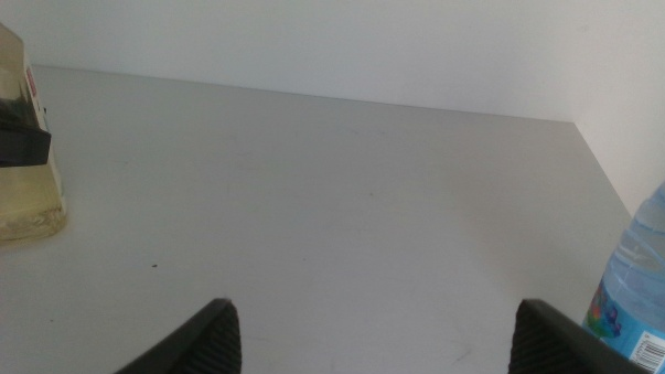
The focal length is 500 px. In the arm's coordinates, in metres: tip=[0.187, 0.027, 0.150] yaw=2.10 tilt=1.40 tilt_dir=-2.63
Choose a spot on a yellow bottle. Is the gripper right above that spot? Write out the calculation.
Yellow bottle: pixel (24, 192)
Where the gripper would land: below the image
Error right in the image: about -0.230 m
Error up in the image: about 0.218 m
Image right, in the arm's axes = (cos(yaw), sin(yaw)) = (cos(2.10), sin(2.10)) = (-0.505, 0.863)
Image up, in the arm's axes = (-sin(yaw), cos(yaw)) = (-0.863, -0.505)
Move = error right * image right + error up * image up = -0.230 * (-0.505, 0.863) + 0.218 * (-0.863, -0.505) = (-0.072, -0.309) m
New position = tip + move = (0.187, 0.027) + (-0.072, -0.309) = (0.115, -0.282) m
Length of the move = sqrt((-0.072)^2 + (-0.309)^2) = 0.317 m
Lined up (within 0.02 m)? 0.317 >= 0.02, so no
